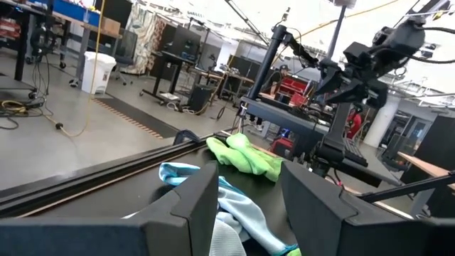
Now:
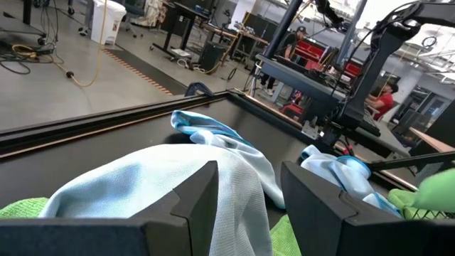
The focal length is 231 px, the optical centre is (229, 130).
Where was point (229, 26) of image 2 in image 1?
[215, 69]
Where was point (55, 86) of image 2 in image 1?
[43, 139]
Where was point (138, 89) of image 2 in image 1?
[129, 135]
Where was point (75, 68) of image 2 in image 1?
[64, 119]
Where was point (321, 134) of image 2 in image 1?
[310, 169]
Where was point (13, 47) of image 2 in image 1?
[2, 103]
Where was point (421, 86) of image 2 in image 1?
[402, 110]
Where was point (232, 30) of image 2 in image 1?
[218, 72]
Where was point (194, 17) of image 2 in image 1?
[181, 63]
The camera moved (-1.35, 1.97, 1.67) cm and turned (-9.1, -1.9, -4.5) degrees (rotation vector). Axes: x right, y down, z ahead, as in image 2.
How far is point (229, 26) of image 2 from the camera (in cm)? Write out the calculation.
Match in image 1: (215, 69)
Lens distortion: small
Corrected for the turn = (215, 69) rotated by (9.1, 1.9, 4.5) degrees = (229, 27)
Shift in y = 27 - 26 = 1 px, too small to triangulate
Depth ≈ 495.6 cm
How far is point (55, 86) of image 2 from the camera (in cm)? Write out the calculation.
Match in image 1: (43, 139)
Lens distortion: small
Corrected for the turn = (43, 139) rotated by (9.1, 1.9, 4.5) degrees = (55, 88)
Shift in y = 88 - 86 = 2 px, too small to triangulate
Depth ≈ 203.4 cm
